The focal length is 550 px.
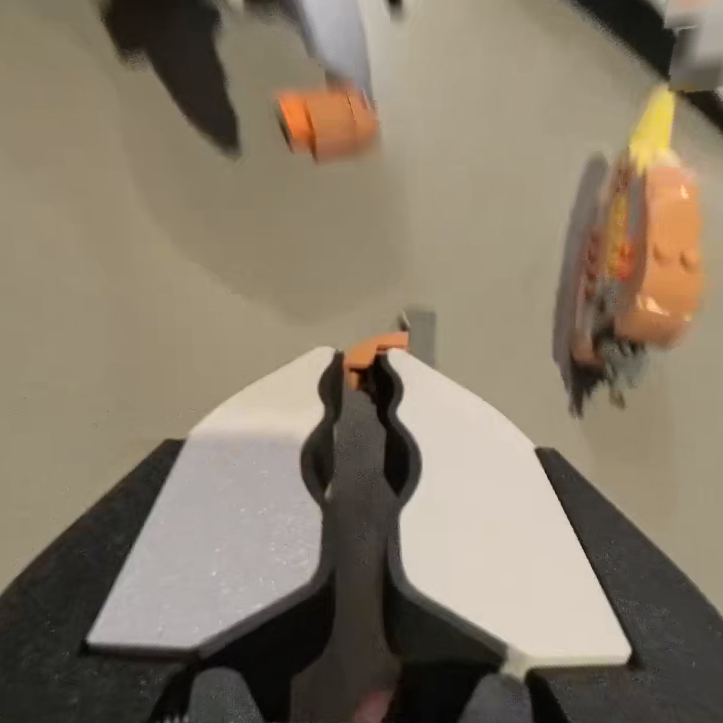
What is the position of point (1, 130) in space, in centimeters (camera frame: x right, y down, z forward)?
(-13.5, -8.5, 21.0)

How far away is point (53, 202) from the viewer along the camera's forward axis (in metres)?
0.201

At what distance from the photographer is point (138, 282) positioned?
0.627 ft

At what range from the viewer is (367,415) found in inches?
7.08

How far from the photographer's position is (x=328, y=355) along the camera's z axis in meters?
0.122

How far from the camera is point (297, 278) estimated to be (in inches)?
7.79

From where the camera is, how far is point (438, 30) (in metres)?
0.255

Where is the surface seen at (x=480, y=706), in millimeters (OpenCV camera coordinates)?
(13, 37, 56)

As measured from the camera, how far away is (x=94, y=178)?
206 mm

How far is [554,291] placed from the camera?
8.10 inches

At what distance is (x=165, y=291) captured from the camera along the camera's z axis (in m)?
0.191
